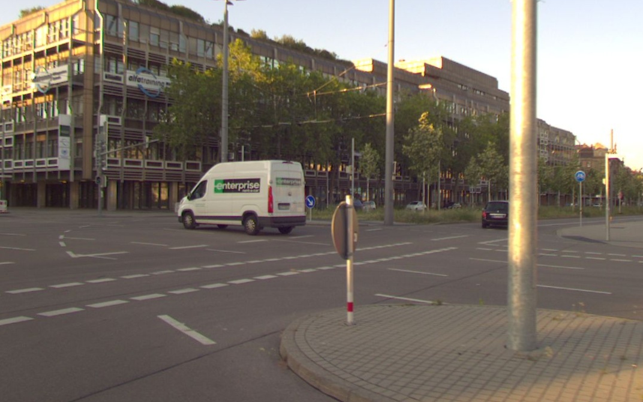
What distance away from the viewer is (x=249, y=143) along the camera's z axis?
6626cm

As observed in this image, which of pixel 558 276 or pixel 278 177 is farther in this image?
pixel 278 177

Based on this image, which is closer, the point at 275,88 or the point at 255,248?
the point at 255,248

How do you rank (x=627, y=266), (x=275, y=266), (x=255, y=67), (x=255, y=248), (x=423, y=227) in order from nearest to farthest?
(x=275, y=266), (x=627, y=266), (x=255, y=248), (x=423, y=227), (x=255, y=67)

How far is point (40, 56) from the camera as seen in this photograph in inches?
2464

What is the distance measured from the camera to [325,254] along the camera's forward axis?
56.1 ft

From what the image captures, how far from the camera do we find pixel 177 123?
180ft

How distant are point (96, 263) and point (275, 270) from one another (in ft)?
13.1

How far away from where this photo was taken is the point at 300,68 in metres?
67.6

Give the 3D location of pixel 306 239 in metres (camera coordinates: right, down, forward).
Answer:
(-0.57, 1.41, 22.96)

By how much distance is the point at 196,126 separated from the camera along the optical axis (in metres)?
57.8

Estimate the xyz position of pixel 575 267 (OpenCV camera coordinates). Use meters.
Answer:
(6.54, 1.66, 15.42)

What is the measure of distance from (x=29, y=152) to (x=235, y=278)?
62.1 metres

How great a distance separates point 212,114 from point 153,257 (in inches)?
1839

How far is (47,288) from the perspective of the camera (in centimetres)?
963

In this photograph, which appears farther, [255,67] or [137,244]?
[255,67]

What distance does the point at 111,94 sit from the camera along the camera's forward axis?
2346 inches

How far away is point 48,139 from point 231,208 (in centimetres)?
4567

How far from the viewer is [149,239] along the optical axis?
20.7m

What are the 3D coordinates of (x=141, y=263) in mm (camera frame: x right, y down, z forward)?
(-4042, 1367, 13506)

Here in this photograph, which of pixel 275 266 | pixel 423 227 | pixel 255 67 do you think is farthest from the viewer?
pixel 255 67

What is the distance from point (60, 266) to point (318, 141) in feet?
167

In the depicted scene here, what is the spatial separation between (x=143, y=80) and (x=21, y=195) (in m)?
27.4
